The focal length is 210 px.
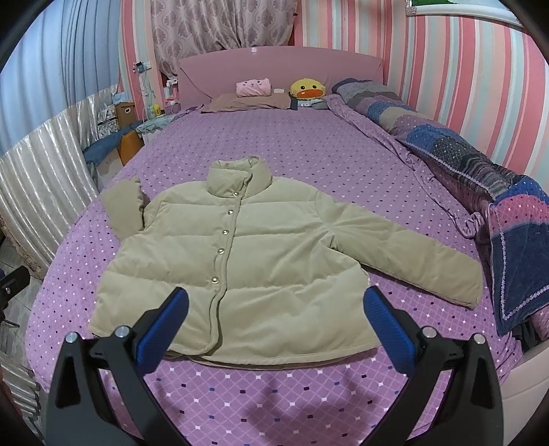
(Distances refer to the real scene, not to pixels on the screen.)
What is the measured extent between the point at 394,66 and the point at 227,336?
2258mm

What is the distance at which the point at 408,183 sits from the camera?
0.696m

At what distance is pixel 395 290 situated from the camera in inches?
15.41

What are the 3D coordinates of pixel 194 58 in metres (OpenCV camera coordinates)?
(-0.759, -1.576, 1.419)

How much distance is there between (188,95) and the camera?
5.377 ft

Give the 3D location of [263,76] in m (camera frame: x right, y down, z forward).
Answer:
(-0.107, -1.335, 1.552)

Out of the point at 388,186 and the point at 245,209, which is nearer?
the point at 245,209

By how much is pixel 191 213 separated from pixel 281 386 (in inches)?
18.06

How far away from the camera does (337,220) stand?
1.654ft

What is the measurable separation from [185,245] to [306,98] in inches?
63.97

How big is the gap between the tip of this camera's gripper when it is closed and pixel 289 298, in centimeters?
23.6

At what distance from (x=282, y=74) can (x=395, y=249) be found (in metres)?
1.809

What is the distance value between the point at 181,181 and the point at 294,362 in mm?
698

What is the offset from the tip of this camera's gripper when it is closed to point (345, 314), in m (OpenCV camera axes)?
(0.105, 0.099, 0.160)

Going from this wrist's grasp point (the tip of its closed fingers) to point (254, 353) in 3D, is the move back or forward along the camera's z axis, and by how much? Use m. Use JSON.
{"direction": "forward", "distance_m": 0.142}

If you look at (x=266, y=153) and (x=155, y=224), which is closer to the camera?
(x=155, y=224)

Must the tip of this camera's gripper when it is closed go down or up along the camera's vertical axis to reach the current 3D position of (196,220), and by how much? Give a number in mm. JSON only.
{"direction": "up", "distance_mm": 48}

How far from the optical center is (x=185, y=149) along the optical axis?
0.934m

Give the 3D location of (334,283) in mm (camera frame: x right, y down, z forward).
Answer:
(103, 102, 349)

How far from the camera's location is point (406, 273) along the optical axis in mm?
382

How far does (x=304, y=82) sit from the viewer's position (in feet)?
4.948

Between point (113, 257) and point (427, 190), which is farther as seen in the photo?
point (427, 190)

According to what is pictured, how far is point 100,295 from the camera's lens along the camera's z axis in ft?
1.037

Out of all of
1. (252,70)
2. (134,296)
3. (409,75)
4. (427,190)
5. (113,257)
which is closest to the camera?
(134,296)

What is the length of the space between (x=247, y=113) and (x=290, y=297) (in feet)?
4.579

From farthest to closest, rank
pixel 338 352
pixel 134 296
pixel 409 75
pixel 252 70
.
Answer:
pixel 252 70 > pixel 409 75 > pixel 134 296 > pixel 338 352

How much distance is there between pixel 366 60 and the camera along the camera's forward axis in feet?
4.717
